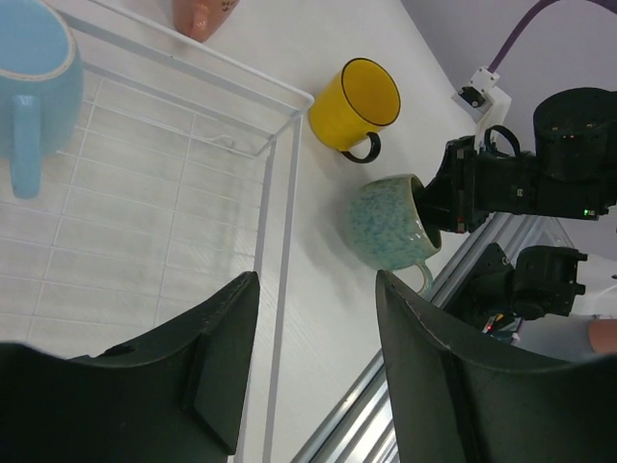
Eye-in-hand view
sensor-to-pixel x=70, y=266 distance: 32.8 cm
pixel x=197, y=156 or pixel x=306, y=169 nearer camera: pixel x=197, y=156
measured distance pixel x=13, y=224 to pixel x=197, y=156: 17.5 cm
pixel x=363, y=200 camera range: 43.4 cm
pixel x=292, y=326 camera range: 42.2 cm
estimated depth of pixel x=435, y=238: 44.7 cm
